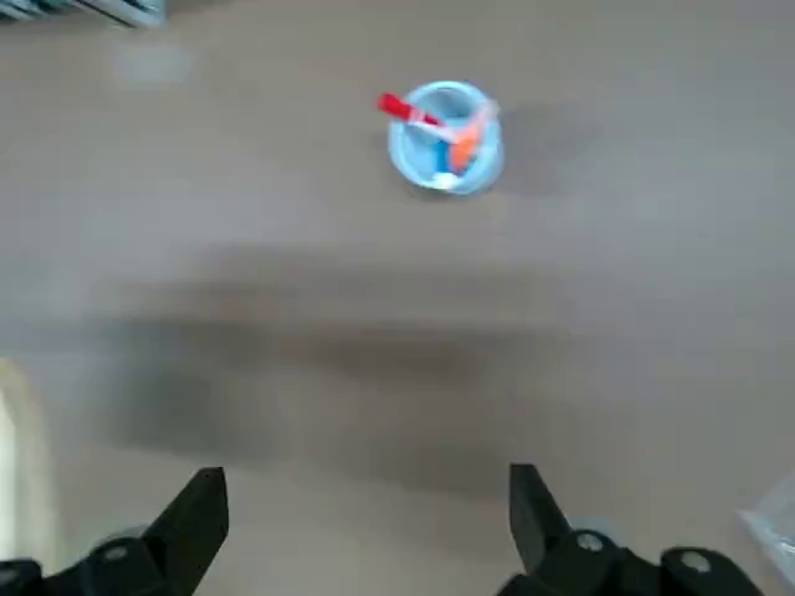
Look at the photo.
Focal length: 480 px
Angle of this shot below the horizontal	70 deg
